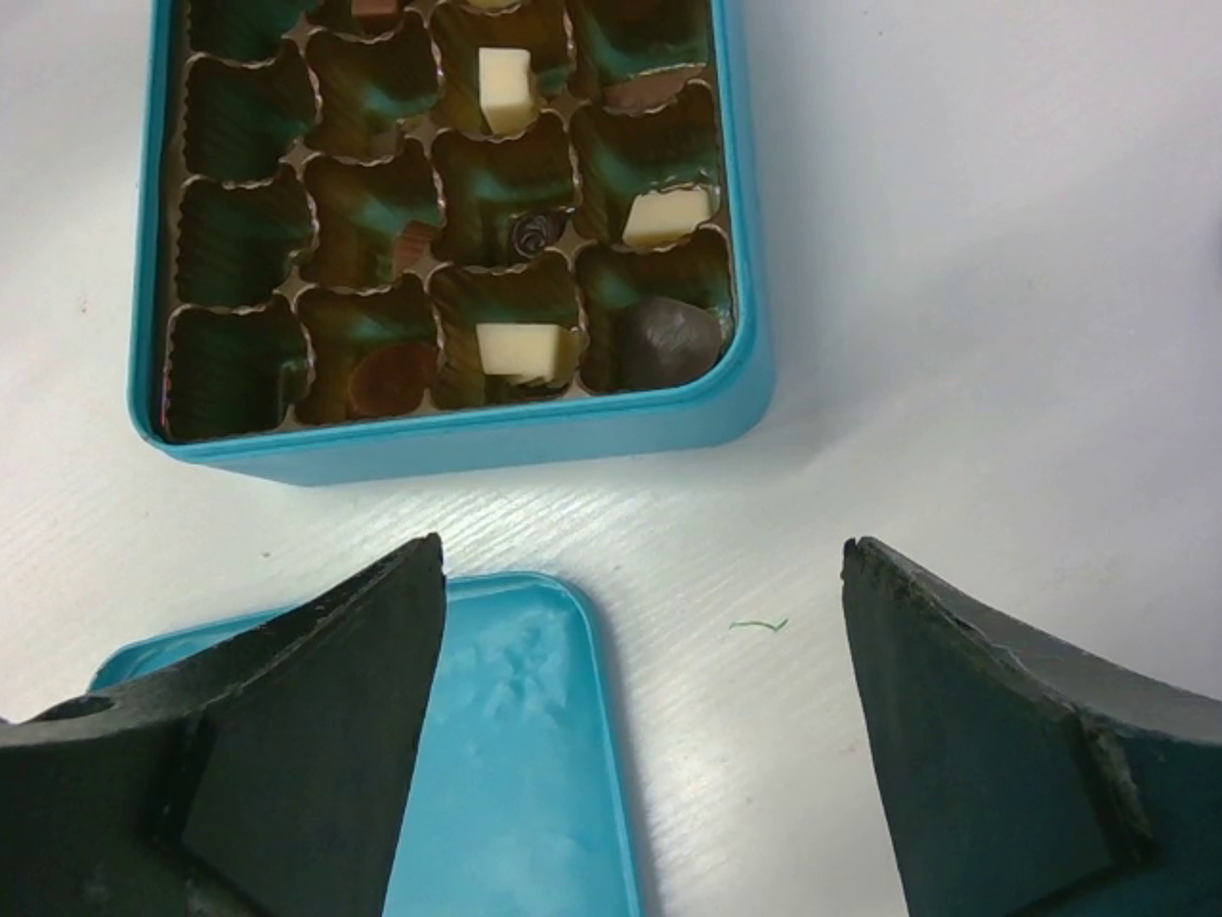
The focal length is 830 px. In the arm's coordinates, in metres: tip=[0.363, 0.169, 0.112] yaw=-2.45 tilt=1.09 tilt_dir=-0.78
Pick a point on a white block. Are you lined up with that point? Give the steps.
White block: at (508, 104)
Spot straight below the gripper: (712, 580)
Gap right in the picture ≈ -0.056 m
Gap up in the picture ≈ 0.144 m
Picture right, in the arm's axes = (cos(yaw), sin(yaw)) = (cos(-2.45), sin(-2.45)) = (-0.770, -0.638)
Picture up, in the arm's axes = (-sin(yaw), cos(yaw)) = (0.638, -0.770)
Move = gap right × picture right + gap up × picture up = -0.056 × (-0.770, -0.638) + 0.144 × (0.638, -0.770) = (0.135, -0.075) m
Target = tip + move = (0.363, 0.169) + (0.135, -0.075) = (0.498, 0.094) m
Length of the move = √(0.135² + (-0.075)²) = 0.154 m
Lined up (within 0.02 m)? 0.154 ≥ 0.02, so no
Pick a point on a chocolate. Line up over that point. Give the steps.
Chocolate: at (667, 333)
Spot straight below the gripper: (712, 580)
Gap right in the picture ≈ -0.009 m
Gap up in the picture ≈ 0.071 m
Picture right, in the arm's axes = (cos(yaw), sin(yaw)) = (cos(-2.45), sin(-2.45)) = (-0.770, -0.638)
Picture up, in the arm's axes = (-sin(yaw), cos(yaw)) = (0.638, -0.770)
Move = gap right × picture right + gap up × picture up = -0.009 × (-0.770, -0.638) + 0.071 × (0.638, -0.770) = (0.052, -0.049) m
Target = tip + move = (0.363, 0.169) + (0.052, -0.049) = (0.415, 0.120) m
Length of the move = √(0.052² + (-0.049)²) = 0.071 m
Already lined up (within 0.02 m)? 0.071 ≥ 0.02, so no
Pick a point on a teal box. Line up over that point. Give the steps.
Teal box: at (228, 304)
Spot straight below the gripper: (712, 580)
Gap right in the picture ≈ -0.146 m
Gap up in the picture ≈ 0.086 m
Picture right, in the arm's axes = (cos(yaw), sin(yaw)) = (cos(-2.45), sin(-2.45)) = (-0.770, -0.638)
Picture up, in the arm's axes = (-sin(yaw), cos(yaw)) = (0.638, -0.770)
Move = gap right × picture right + gap up × picture up = -0.146 × (-0.770, -0.638) + 0.086 × (0.638, -0.770) = (0.167, 0.027) m
Target = tip + move = (0.363, 0.169) + (0.167, 0.027) = (0.530, 0.196) m
Length of the move = √(0.167² + 0.027²) = 0.169 m
Already lined up (within 0.02 m)? 0.169 ≥ 0.02, so no
